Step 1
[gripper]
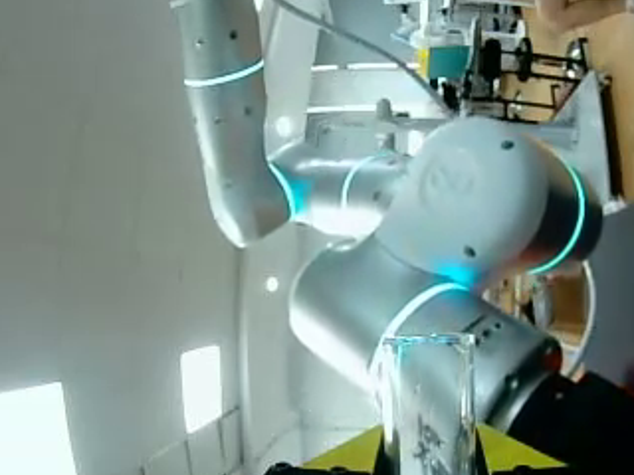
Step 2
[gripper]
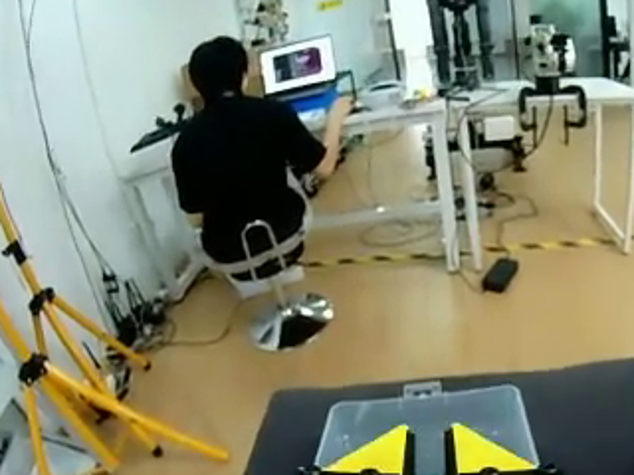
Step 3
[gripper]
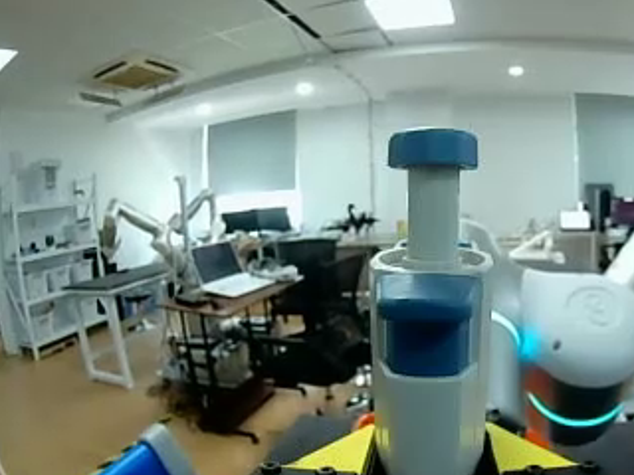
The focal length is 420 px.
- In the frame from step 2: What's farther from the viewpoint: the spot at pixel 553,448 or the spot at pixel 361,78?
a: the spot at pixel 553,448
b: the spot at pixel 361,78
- b
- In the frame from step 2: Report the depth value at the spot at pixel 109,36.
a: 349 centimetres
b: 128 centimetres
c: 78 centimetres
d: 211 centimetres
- d
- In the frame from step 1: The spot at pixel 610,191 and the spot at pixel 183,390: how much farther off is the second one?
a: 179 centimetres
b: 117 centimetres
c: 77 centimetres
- b
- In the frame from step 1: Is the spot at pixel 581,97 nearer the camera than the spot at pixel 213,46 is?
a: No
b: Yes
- a
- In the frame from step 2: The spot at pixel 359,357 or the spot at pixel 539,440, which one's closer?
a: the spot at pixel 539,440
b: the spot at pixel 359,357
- a
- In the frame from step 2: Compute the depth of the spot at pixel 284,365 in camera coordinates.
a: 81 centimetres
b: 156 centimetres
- b
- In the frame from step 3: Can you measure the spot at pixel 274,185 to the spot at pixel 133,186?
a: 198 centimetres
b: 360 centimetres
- a
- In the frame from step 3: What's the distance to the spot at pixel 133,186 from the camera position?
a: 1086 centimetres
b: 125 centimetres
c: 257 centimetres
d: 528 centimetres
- d
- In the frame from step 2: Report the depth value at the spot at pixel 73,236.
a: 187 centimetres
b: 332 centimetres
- a
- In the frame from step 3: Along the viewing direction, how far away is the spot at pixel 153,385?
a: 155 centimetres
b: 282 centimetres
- b
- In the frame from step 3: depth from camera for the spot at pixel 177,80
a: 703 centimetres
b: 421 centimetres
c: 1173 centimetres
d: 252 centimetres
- b
